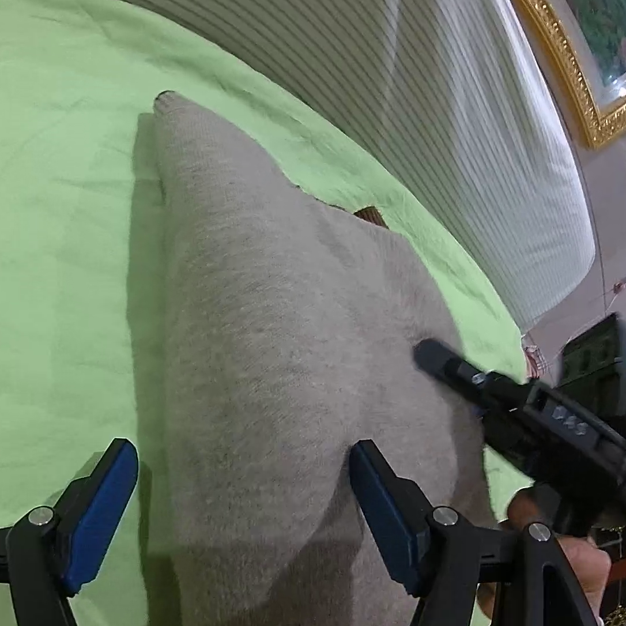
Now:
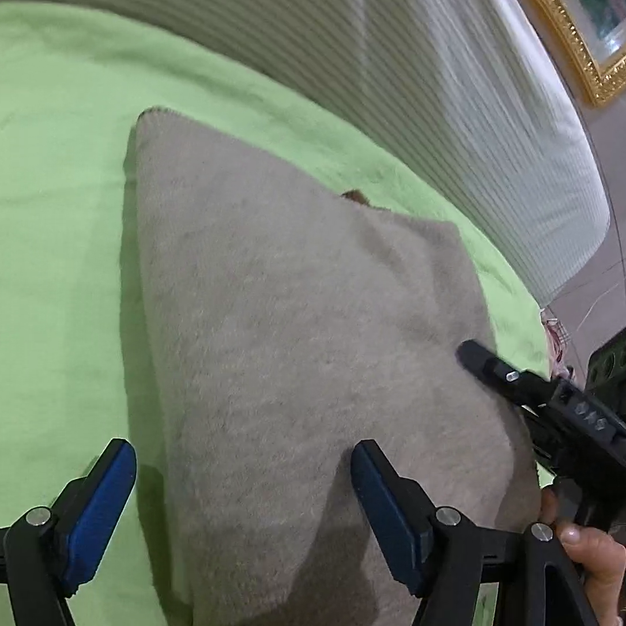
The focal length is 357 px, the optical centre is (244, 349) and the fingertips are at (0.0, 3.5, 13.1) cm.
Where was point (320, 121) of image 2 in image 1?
[345, 149]
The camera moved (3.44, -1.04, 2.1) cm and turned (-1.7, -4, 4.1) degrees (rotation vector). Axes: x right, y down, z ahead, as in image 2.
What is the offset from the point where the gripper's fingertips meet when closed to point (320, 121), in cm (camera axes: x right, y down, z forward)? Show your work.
In image 1: (345, 149)
Lens distortion: large, but it has little effect on this depth
Without the rotation = (345, 149) rotated by (1.7, 4, -4.1) degrees = (359, 122)
Disparity in x = 359 - 320 = 39 px
Pixels from centre = 359 - 244 = 115 px
Depth = (focal length * move right - pixels from centre * move ahead) / disparity = (357 * 3.44 - 115 * 2.1) / 39 = (1228.08 - 241.5) / 39 = 986.58 / 39 = 25.3 cm
Right of the camera ≈ 6.5 cm
Down from the camera ≈ -19.3 cm
Offset = (right, down, depth) - fingertips = (6.5, -19.3, 25.3) - (0.0, 3.5, 13.1) = (6.5, -22.8, 12.2) cm
Between the fingers? no
